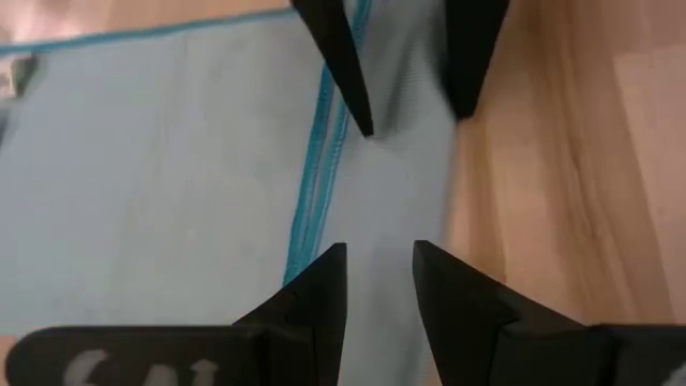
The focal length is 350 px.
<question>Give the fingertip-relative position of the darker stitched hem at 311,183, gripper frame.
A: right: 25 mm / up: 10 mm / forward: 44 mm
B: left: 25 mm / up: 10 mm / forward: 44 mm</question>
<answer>B</answer>
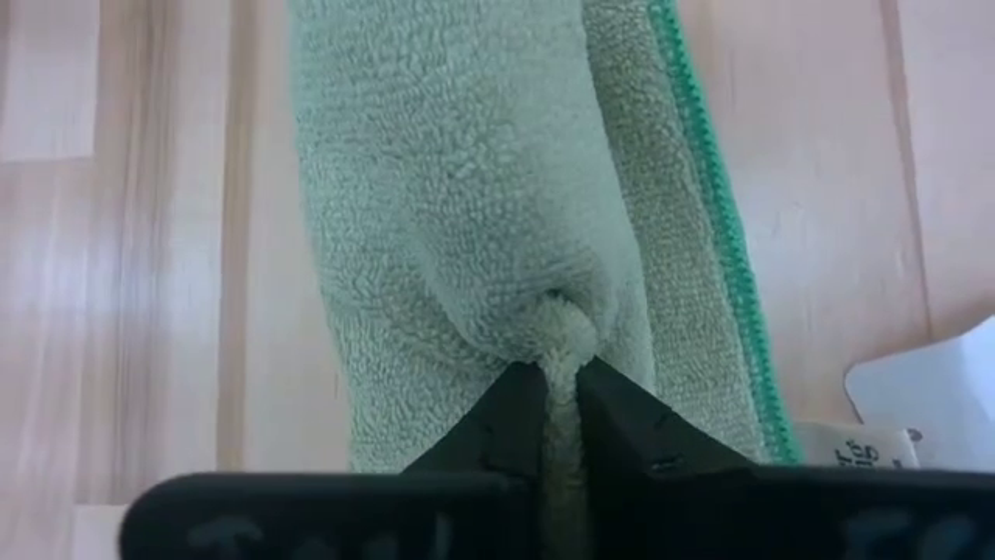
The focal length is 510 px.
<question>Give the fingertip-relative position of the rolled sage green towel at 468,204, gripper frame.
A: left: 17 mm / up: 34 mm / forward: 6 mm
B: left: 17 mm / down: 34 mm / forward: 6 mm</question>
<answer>A</answer>
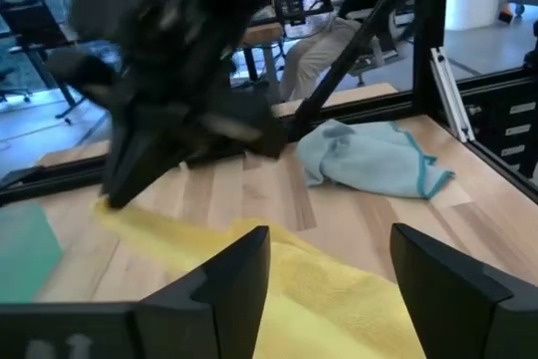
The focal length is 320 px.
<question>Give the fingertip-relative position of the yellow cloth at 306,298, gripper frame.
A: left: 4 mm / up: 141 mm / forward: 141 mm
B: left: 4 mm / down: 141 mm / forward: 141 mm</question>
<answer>B</answer>
